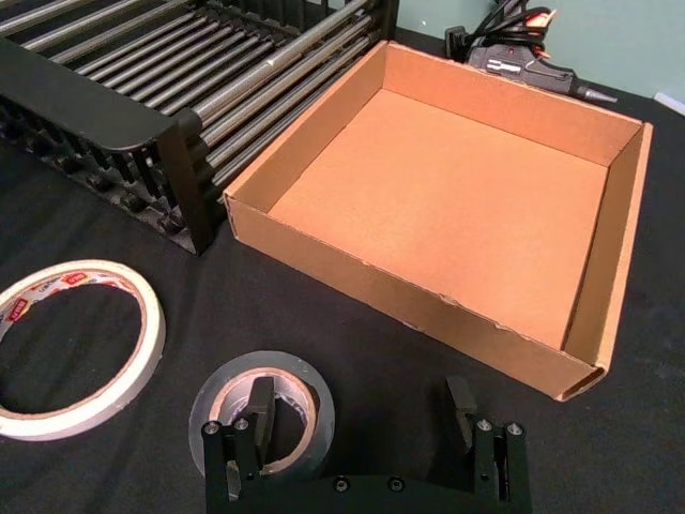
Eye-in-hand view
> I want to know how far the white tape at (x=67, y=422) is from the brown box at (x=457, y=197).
24.7 cm
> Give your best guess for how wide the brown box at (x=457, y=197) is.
19.9 cm
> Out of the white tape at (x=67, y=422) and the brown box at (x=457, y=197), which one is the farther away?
the brown box
